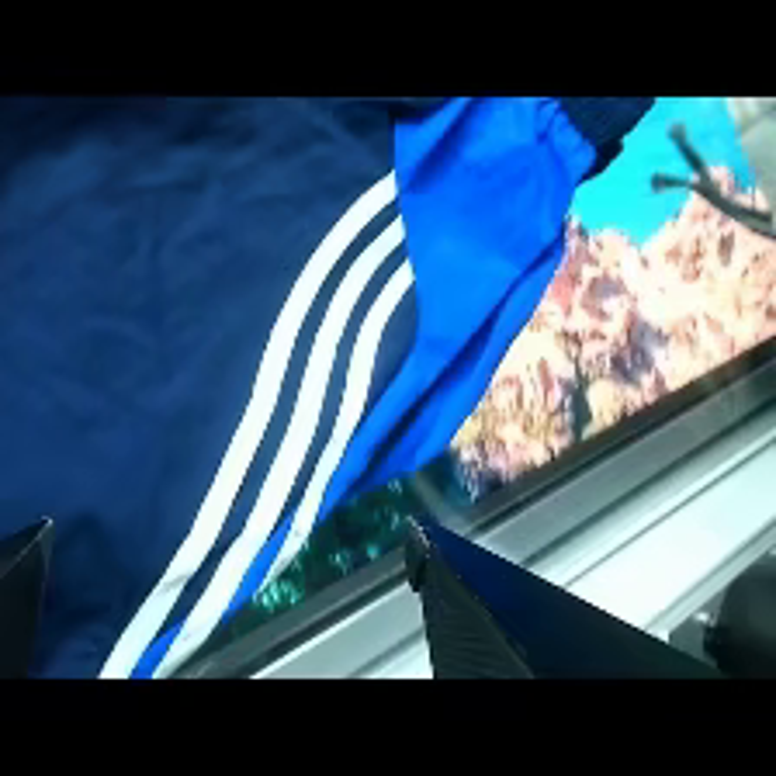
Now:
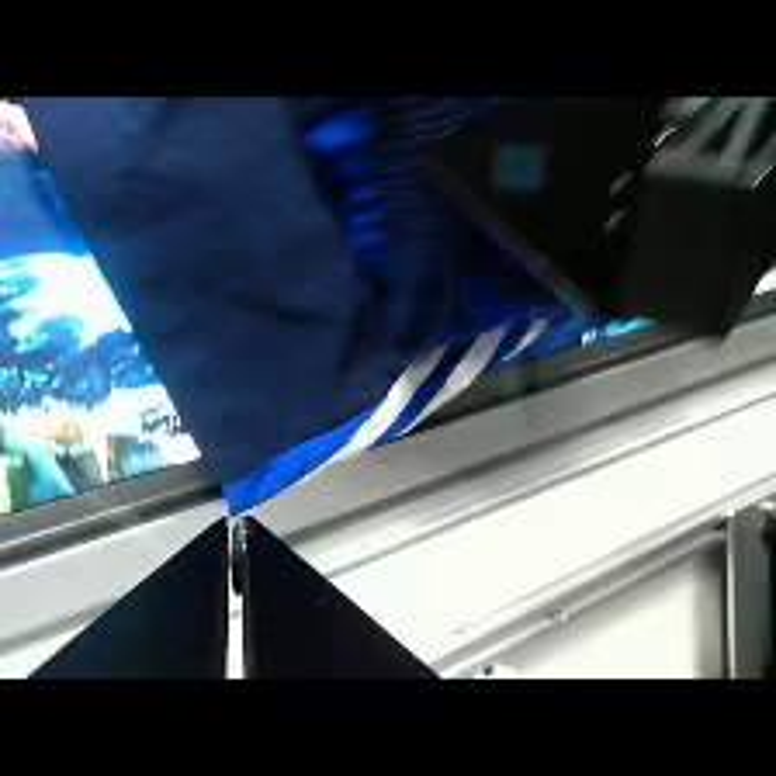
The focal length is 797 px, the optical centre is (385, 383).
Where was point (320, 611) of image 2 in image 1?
on the gripper
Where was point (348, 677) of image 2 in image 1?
on the gripper
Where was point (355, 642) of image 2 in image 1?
on the gripper
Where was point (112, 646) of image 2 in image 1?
on the gripper
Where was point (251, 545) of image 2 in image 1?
on the gripper
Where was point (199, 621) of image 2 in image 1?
on the gripper
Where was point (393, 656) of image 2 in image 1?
on the gripper
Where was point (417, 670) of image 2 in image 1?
on the gripper
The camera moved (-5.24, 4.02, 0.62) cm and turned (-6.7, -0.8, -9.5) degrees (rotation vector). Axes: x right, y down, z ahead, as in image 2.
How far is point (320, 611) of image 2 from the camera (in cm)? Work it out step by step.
Match in image 1: it moves with the camera, so can't triangulate
Depth ≈ 11.1 cm
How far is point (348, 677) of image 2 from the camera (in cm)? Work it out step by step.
Match in image 1: it moves with the camera, so can't triangulate
Depth ≈ 9.3 cm
